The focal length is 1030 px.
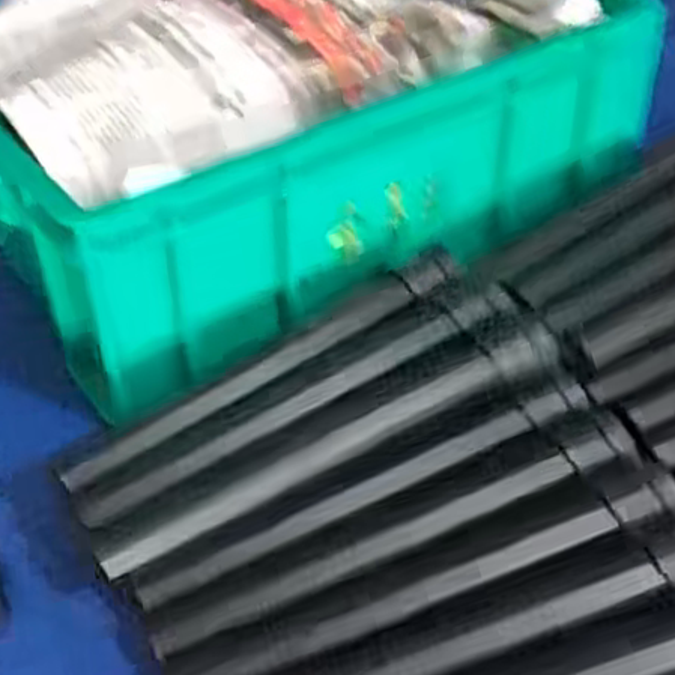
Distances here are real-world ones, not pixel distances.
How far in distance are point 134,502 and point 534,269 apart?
26.5 cm

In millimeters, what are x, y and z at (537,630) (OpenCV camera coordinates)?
(83, 122, 453)

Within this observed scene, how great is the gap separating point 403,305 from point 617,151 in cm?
22.7

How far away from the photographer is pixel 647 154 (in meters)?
0.69

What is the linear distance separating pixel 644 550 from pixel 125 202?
0.28 m

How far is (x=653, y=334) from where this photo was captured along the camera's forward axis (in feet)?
1.88

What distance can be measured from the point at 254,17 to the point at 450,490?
1.009 ft

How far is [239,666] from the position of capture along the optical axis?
444mm

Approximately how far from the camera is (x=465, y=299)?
557mm

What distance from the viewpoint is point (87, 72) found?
555mm

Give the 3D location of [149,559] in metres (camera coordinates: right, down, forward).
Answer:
(-0.085, 0.099, 0.466)

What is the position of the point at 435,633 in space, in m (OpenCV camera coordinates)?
(0.040, 0.124, 0.451)

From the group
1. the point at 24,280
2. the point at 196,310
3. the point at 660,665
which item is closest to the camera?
the point at 660,665

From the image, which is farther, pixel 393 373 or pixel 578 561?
pixel 393 373

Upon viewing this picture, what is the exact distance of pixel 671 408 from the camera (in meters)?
0.55

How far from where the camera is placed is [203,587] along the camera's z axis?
18.50 inches

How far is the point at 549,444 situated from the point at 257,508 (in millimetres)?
151

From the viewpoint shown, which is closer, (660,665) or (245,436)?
(660,665)

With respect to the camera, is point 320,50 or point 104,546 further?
point 320,50

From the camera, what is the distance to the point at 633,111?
677 mm

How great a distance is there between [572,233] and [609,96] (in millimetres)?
101

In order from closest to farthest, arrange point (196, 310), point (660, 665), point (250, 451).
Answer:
point (660, 665) < point (250, 451) < point (196, 310)

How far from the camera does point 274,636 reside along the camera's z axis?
45.3cm
